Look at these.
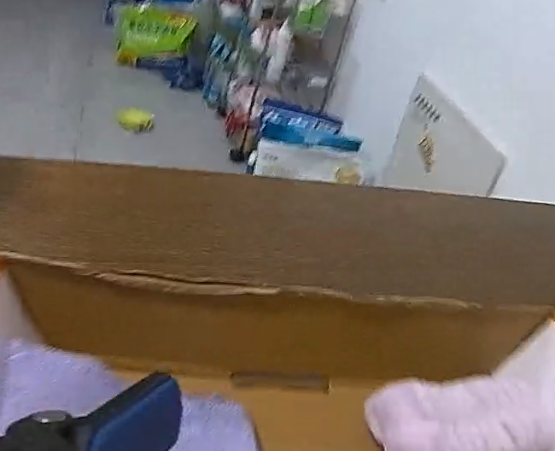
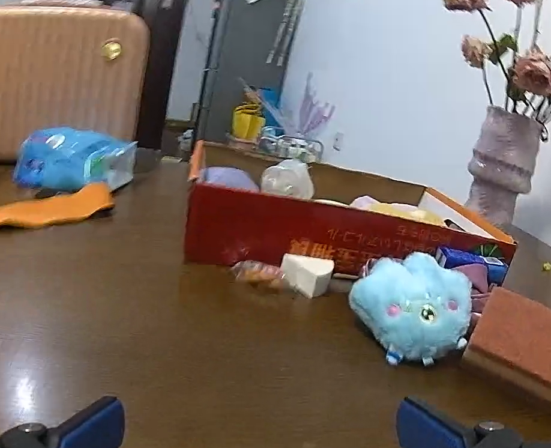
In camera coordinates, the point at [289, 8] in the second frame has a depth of 2.991 metres.
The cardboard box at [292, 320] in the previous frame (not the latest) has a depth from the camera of 0.340 metres.
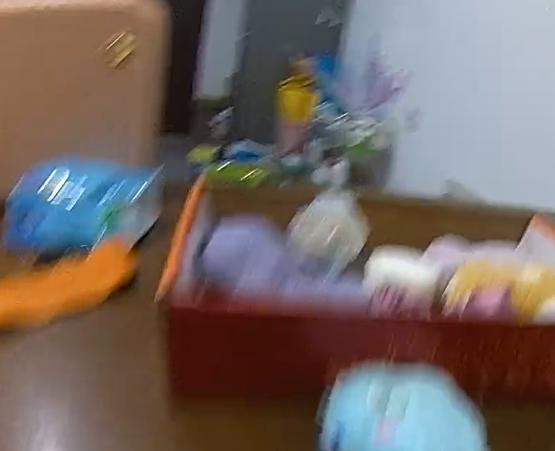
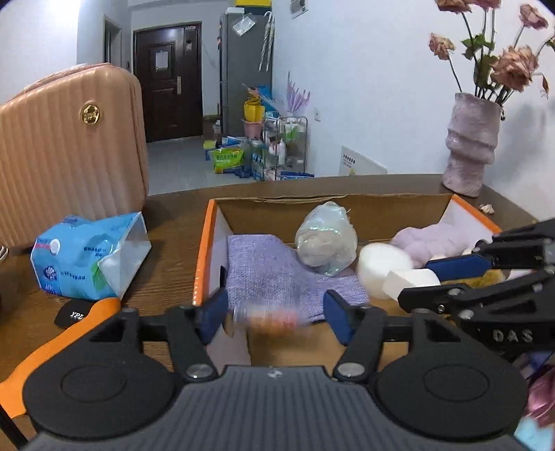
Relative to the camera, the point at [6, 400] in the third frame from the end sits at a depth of 0.177 metres.
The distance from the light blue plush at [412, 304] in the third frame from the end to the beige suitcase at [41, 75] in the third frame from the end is 0.553 metres.
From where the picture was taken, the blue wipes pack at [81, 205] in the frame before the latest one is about 0.482 metres away.
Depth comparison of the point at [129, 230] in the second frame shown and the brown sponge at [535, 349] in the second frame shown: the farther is the point at [129, 230] in the second frame shown.
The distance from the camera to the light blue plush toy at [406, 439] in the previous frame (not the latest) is 0.231 metres.
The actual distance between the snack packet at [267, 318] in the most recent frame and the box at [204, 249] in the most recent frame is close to 0.069 metres.
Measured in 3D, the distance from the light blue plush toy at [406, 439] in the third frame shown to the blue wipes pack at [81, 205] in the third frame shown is 0.365 metres.
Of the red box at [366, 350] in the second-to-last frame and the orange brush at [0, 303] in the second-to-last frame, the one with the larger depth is the orange brush.
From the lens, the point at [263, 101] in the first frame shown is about 2.036 metres away.
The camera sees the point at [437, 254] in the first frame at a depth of 0.521 metres.
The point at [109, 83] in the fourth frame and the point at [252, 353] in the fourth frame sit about 0.324 metres from each other.
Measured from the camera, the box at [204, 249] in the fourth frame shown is 0.188 metres away.
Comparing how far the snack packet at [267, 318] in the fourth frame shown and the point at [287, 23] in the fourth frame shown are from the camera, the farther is the point at [287, 23] in the fourth frame shown.
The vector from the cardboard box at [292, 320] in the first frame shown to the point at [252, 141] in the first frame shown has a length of 1.758 metres.
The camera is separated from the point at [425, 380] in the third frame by 0.276 metres.
